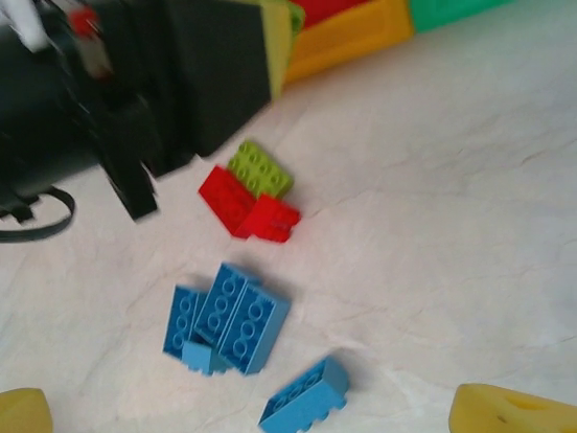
Working up from the photo's lower edge, would the olive-green brick at (260, 167) be met sooner than the single blue brick at (304, 400)?
A. yes B. no
B. no
If this photo were flipped upside down, would the single blue brick at (304, 400) appear above the olive-green brick at (260, 167)?
A. no B. yes
B. yes
